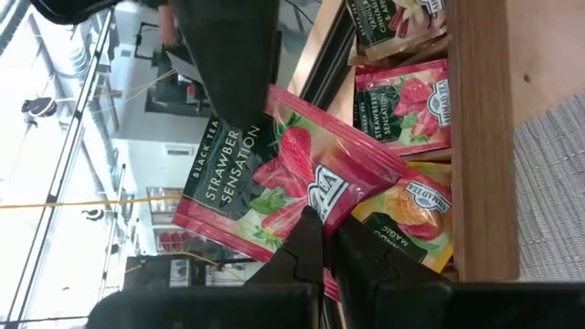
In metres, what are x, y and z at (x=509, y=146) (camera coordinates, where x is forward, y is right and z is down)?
(0.196, 0.144, -0.014)

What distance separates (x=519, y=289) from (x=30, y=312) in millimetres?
4289

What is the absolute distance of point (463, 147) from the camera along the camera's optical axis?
188mm

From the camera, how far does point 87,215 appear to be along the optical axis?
3.424 metres

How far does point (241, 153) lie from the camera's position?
11.3 centimetres

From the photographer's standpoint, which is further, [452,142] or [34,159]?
[34,159]

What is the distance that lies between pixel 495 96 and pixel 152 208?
4.157 metres

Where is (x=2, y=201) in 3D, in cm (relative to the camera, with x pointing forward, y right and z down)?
(307.8, -306.9, 35.9)

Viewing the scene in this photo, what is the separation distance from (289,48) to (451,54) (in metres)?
3.502

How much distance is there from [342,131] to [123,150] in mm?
4549

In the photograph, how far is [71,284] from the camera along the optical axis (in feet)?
10.502

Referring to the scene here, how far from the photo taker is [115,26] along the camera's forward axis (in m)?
4.356

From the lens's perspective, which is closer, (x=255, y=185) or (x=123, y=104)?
(x=255, y=185)

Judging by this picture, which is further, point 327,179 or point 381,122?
point 381,122

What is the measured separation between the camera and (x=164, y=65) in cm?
449.6

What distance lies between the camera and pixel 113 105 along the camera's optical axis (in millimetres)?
4056

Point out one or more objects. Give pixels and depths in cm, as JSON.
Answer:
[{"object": "red strawberry tea sachet", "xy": [265, 174], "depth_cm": 11.2}]

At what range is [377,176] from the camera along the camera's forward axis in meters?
0.093
